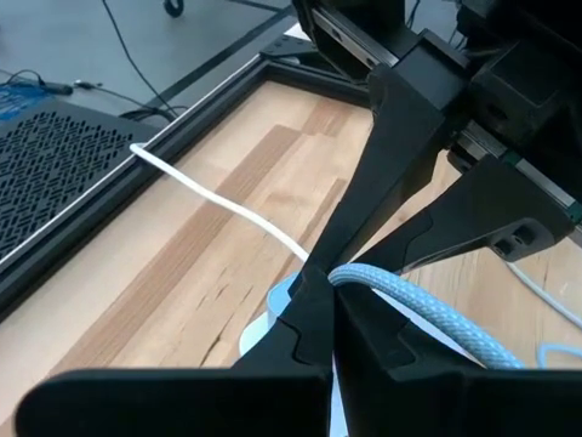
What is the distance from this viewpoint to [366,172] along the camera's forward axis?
143mm

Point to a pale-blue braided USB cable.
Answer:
[437, 318]

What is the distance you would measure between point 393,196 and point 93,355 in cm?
21.1

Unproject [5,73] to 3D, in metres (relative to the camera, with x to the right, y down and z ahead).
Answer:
(-1.412, -0.716, 1.944)

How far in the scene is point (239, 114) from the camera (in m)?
0.43

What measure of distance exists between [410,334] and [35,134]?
73.5 cm

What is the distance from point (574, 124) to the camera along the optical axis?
0.372 feet

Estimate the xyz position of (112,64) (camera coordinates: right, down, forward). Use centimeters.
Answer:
(-93.1, -79.9, 204.8)

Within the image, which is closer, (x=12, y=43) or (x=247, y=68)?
(x=247, y=68)

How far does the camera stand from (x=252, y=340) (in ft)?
0.84

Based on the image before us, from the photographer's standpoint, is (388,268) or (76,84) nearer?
(388,268)

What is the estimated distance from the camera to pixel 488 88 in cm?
11.5

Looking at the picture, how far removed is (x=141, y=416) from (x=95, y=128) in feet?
2.35

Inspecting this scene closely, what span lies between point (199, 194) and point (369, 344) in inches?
11.72

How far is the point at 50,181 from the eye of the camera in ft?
1.85

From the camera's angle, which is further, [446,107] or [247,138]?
[247,138]

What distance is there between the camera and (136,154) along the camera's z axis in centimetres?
35.1

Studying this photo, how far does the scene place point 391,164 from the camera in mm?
137
